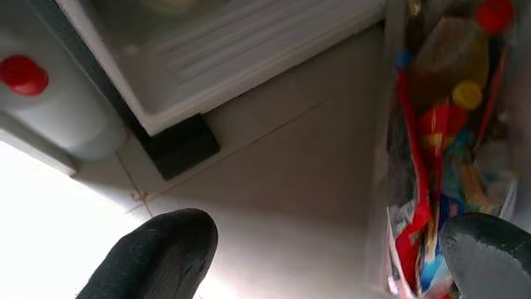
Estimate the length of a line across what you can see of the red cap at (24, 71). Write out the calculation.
Real size ≈ 4.3 cm
Opposite edges: (24, 56), (24, 95)
Size in the image = 95 − 56 = 39 px
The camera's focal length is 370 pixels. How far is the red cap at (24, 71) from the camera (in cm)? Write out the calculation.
Distance from the camera = focal length × real size ÷ size in the image = 370 × 4.3 ÷ 39 = 40.8 cm
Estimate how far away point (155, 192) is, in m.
0.63
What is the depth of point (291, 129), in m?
0.68
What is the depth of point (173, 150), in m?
0.62
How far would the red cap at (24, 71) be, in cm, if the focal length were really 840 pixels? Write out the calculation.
Distance from the camera = focal length × real size ÷ size in the image = 840 × 4.3 ÷ 39 = 92.6 cm
